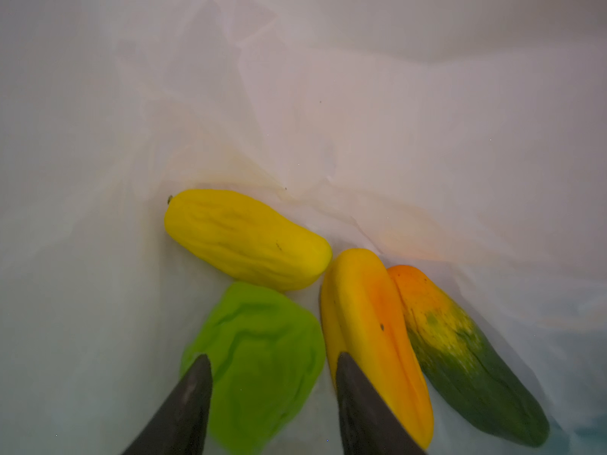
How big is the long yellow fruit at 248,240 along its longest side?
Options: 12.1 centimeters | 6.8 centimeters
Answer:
12.1 centimeters
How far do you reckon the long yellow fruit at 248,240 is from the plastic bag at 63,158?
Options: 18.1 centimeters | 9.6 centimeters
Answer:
18.1 centimeters
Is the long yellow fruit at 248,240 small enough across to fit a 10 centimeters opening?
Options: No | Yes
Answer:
Yes
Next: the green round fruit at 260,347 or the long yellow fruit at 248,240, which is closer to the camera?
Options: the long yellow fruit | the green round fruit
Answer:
the green round fruit
